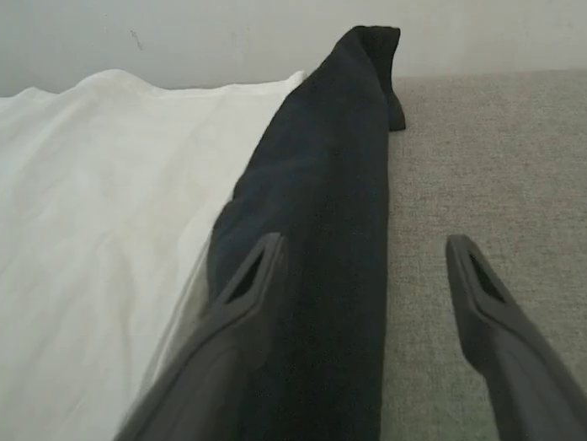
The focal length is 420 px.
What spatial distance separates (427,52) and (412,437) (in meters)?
0.375

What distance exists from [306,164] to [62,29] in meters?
0.432

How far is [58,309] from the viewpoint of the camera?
0.169 meters

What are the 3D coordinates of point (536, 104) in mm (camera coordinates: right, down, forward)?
(152, -72, 238)

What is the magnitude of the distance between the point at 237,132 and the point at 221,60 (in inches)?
9.58

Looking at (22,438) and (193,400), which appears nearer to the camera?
(193,400)

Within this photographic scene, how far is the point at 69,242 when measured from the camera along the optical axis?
0.197 metres

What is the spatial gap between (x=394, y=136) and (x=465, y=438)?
0.156 metres

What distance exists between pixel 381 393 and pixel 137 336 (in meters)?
0.084

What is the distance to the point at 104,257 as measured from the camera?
7.29 inches

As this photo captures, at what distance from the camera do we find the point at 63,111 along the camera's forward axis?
0.291 meters

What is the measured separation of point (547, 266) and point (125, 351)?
153 mm

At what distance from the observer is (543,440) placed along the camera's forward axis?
2.28 inches

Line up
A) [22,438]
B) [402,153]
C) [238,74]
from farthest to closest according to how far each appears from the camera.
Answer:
[238,74]
[402,153]
[22,438]

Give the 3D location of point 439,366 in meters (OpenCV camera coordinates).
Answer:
(0.045, 0.046, 0.128)

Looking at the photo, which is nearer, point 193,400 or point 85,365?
point 193,400

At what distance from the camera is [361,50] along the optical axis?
0.231m

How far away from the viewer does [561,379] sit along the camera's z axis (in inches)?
2.53

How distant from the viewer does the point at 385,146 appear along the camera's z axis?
7.67 inches

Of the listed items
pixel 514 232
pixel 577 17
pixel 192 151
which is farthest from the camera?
pixel 577 17

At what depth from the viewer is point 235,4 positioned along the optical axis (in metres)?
0.406

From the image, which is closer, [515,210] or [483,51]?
[515,210]

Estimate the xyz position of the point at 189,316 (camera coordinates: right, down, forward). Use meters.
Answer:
(-0.037, 0.034, 0.162)
